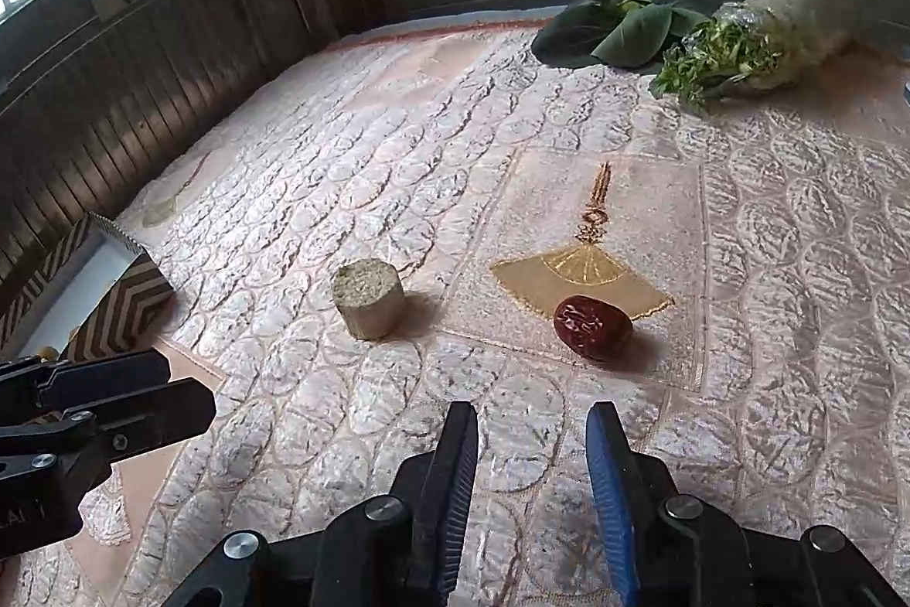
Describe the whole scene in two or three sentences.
A pale pink quilted cover with a golden embroidered fan design is spread out, with a wrinkled dark red date and a short, light-coloured cylinder resting on it. Leafy green vegetables lie at the back, and an open striped box sits at the left. Black gripper jaws reach in from the bottom, and another black gripper is at the left edge.
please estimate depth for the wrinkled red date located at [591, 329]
I'd say 15.5 cm.
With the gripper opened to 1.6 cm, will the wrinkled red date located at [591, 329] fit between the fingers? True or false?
False
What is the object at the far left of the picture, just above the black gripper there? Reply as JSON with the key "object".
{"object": "open box with a striped pattern"}
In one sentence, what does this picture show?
Black robotic grippers are poised over a pale quilted cover holding a red date, a small pale cylinder, a striped box and some leafy greens.
